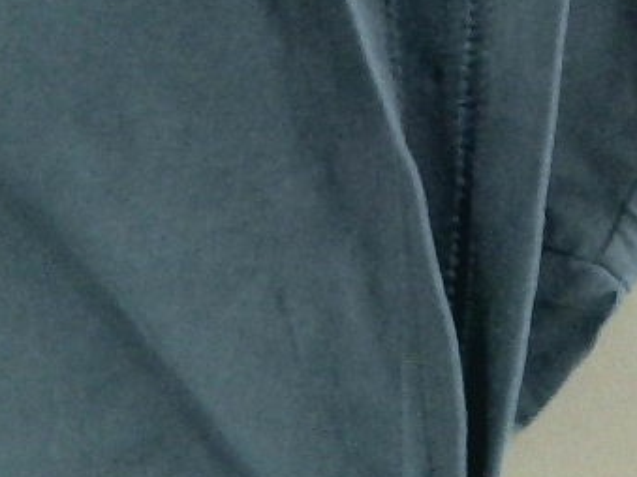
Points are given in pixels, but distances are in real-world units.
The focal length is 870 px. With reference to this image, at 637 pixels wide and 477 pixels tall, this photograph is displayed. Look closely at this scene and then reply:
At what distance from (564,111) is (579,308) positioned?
0.048 meters

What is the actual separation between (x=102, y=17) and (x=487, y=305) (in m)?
0.113

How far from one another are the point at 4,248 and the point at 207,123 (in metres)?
0.057

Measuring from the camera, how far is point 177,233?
0.684 ft

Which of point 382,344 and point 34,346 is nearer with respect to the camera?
point 382,344

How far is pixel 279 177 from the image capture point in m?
0.205

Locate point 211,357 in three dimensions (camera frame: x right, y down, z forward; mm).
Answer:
(-24, 27, 207)

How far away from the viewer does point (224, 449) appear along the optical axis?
0.679 ft

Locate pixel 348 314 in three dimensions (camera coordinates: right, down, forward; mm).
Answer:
(7, 17, 198)

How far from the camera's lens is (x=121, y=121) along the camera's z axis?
0.210 metres

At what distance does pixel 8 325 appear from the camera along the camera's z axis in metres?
0.215

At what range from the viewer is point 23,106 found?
212 millimetres

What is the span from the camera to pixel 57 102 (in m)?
0.211

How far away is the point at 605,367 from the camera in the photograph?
0.207m

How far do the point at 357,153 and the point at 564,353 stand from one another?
68 millimetres

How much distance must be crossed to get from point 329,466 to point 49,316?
7.6 centimetres

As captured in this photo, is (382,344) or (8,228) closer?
(382,344)

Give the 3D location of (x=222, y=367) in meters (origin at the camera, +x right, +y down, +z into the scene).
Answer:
(-0.022, 0.029, 0.206)

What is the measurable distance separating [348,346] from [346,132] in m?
0.048

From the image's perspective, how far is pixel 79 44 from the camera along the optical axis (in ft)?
0.690
